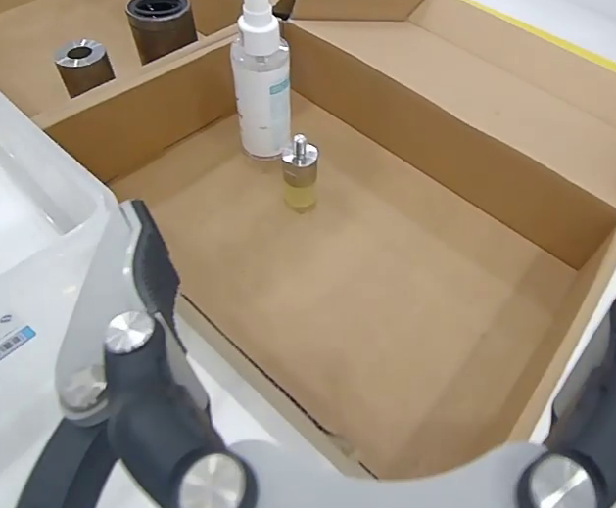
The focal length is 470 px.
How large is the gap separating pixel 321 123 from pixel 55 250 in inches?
9.50

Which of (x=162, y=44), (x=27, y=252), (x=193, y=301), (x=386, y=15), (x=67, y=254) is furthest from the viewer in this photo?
(x=386, y=15)

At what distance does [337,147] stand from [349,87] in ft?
0.175

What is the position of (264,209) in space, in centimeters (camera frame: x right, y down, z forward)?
(-3.4, -3.3, 36.7)

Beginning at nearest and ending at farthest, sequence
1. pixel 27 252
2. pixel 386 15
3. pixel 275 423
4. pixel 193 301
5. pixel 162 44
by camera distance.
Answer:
pixel 275 423, pixel 193 301, pixel 27 252, pixel 162 44, pixel 386 15

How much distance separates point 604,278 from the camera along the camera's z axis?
251mm

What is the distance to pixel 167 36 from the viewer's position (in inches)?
15.76

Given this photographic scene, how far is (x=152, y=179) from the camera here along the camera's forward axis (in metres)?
0.384

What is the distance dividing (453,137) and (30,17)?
45.9 cm

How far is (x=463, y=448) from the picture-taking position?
0.271 metres

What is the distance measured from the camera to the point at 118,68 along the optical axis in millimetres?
462

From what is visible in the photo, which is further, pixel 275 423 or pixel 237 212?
pixel 237 212

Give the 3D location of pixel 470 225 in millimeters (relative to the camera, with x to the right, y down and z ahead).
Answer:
(123, -20, 356)

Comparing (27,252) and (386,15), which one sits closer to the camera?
(27,252)

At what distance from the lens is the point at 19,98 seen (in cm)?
43.6

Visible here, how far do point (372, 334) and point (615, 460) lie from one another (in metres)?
0.248

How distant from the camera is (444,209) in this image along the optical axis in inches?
14.37

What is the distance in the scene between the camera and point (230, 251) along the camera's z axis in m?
0.348

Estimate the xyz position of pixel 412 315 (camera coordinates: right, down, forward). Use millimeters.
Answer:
(67, 42, 317)

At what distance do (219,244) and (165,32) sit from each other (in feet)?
0.631

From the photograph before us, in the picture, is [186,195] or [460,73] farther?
[460,73]

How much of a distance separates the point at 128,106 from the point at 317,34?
0.521ft

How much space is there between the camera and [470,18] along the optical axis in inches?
19.76
